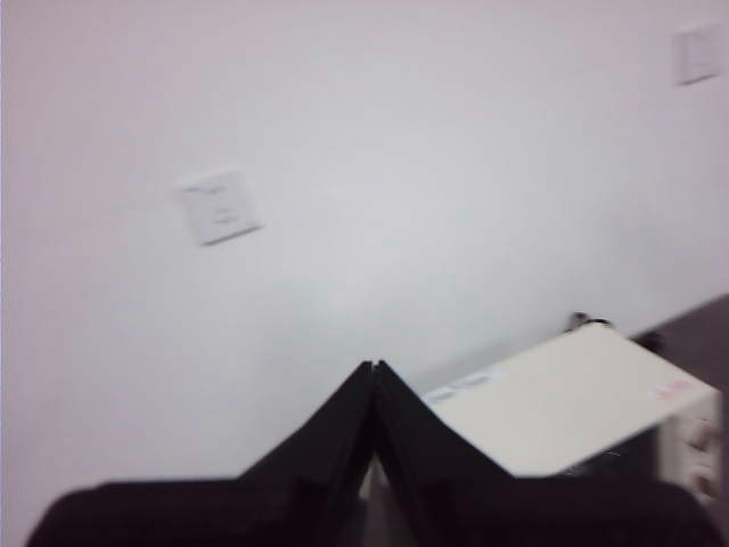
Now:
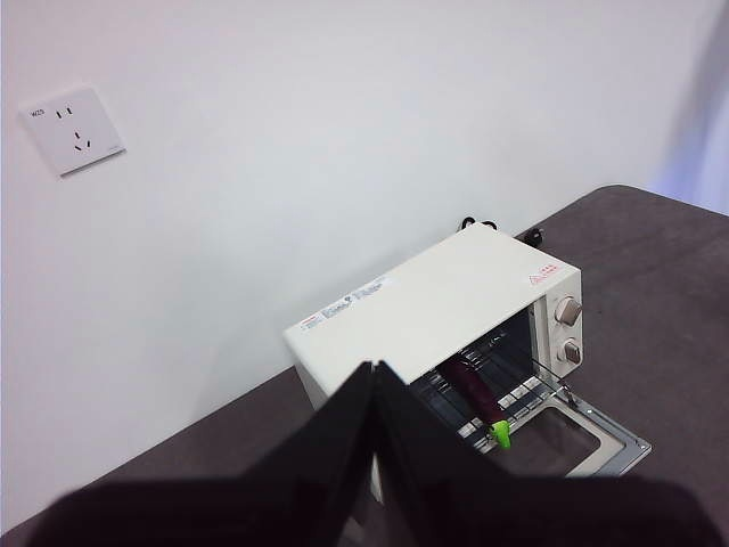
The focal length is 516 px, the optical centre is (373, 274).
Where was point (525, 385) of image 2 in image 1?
hidden
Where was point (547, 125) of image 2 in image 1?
[674, 226]
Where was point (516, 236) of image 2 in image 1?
[633, 338]
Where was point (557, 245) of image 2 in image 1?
[687, 356]
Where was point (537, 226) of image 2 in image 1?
[657, 328]
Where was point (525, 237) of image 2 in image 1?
[643, 340]
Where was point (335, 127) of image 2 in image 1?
[452, 215]
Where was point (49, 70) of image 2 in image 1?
[207, 154]
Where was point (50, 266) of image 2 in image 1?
[179, 325]
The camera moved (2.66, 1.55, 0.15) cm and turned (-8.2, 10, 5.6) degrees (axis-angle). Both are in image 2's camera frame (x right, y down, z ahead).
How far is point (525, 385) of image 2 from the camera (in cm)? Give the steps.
Match in image 1: hidden, so can't triangulate
Estimated depth ≈ 75.1 cm
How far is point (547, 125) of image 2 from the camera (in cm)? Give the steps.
Match in image 1: (674, 226)
Lens distortion: small
Corrected for the turn = (674, 226) rotated by (8.2, -10, -5.6) degrees = (560, 133)
Shift in x = 560 - 547 = 13 px
Pixels from centre = 560 - 373 = 187 px
Depth = (focal length · move right - pixels from centre · move ahead) / shift = (516 · 2.66 - 187 · 0.15) / 13 = (1372.56 - 28.05) / 13 = 1344.51 / 13 = 103.4 cm
